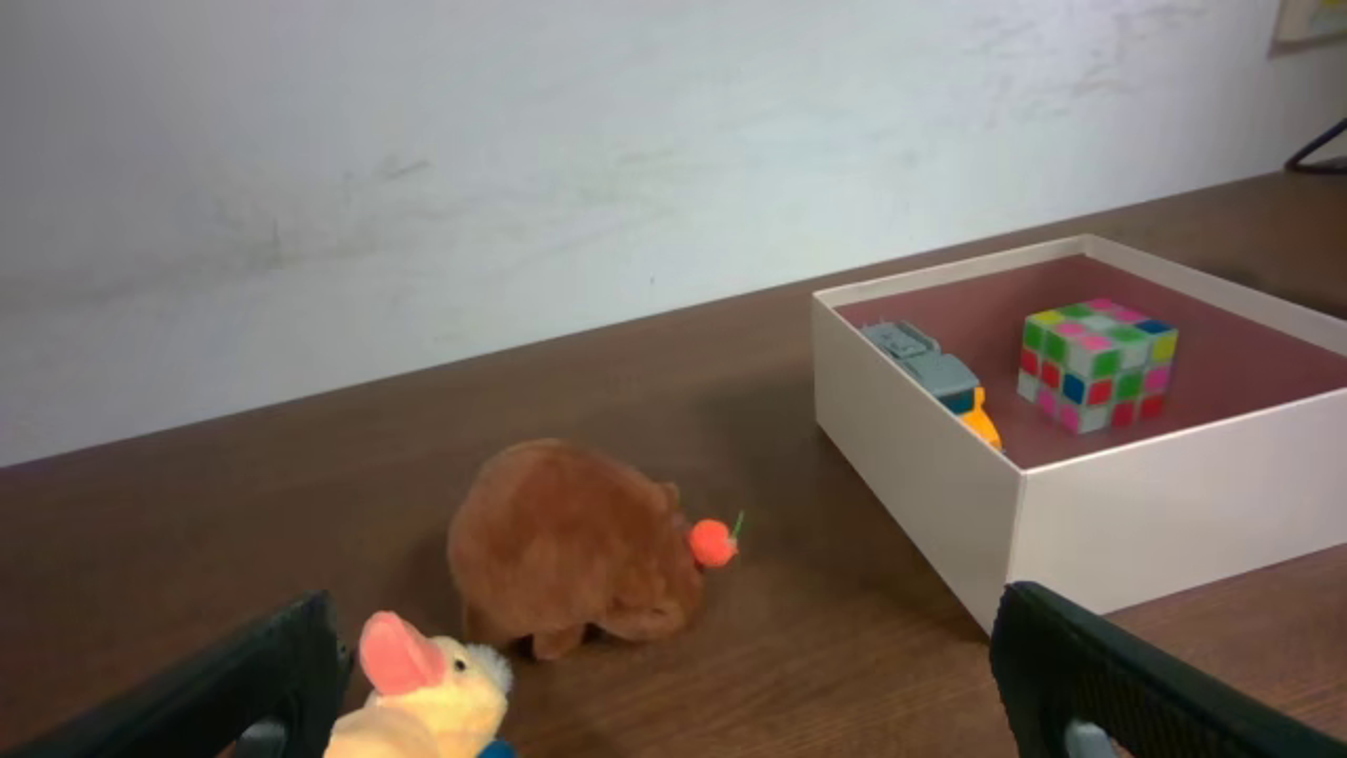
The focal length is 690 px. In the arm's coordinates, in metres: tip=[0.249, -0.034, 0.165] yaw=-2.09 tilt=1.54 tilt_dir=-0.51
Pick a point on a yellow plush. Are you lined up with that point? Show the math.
Yellow plush: pixel (432, 714)
Going straight down, the gripper lands: below the picture
Gap right in the picture: about -0.104 m
Gap up in the picture: about 0.088 m
Picture right, in the arm's axes = (cos(yaw), sin(yaw)) = (cos(-2.09), sin(-2.09)) = (-0.496, -0.868)
Picture up, in the arm's axes = (-sin(yaw), cos(yaw)) = (0.868, -0.496)
Move = gap right * picture right + gap up * picture up = -0.104 * (-0.496, -0.868) + 0.088 * (0.868, -0.496) = (0.128, 0.047) m
Goal = tip + move = (0.249, -0.034) + (0.128, 0.047) = (0.377, 0.013) m
Length of the move = sqrt(0.128^2 + 0.047^2) = 0.136 m
Lined up (within 0.02 m)? 0.136 >= 0.02, so no
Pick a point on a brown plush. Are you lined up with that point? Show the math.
Brown plush: pixel (569, 529)
Going straight down, the gripper lands: below the picture
Gap right in the picture: about -0.059 m
Gap up in the picture: about 0.153 m
Picture right, in the arm's axes = (cos(yaw), sin(yaw)) = (cos(-2.09), sin(-2.09)) = (-0.496, -0.868)
Picture up, in the arm's axes = (-sin(yaw), cos(yaw)) = (0.868, -0.496)
Move = gap right * picture right + gap up * picture up = -0.059 * (-0.496, -0.868) + 0.153 * (0.868, -0.496) = (0.162, -0.025) m
Goal = tip + move = (0.249, -0.034) + (0.162, -0.025) = (0.411, -0.059) m
Length of the move = sqrt(0.162^2 + (-0.025)^2) = 0.164 m
Lined up (within 0.02 m)? 0.164 >= 0.02, so no
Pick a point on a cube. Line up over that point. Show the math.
Cube: pixel (1097, 348)
Going straight down, the gripper lands: below the picture
Gap right in the picture: about 0.221 m
Gap up in the picture: about 0.275 m
Picture right, in the arm's axes = (cos(yaw), sin(yaw)) = (cos(-2.09), sin(-2.09)) = (-0.496, -0.868)
Picture up, in the arm's axes = (-sin(yaw), cos(yaw)) = (0.868, -0.496)
Move = gap right * picture right + gap up * picture up = 0.221 * (-0.496, -0.868) + 0.275 * (0.868, -0.496) = (0.129, -0.328) m
Goal = tip + move = (0.249, -0.034) + (0.129, -0.328) = (0.378, -0.362) m
Length of the move = sqrt(0.129^2 + (-0.328)^2) = 0.352 m
Lined up already (within 0.02 m)? 0.352 >= 0.02, so no
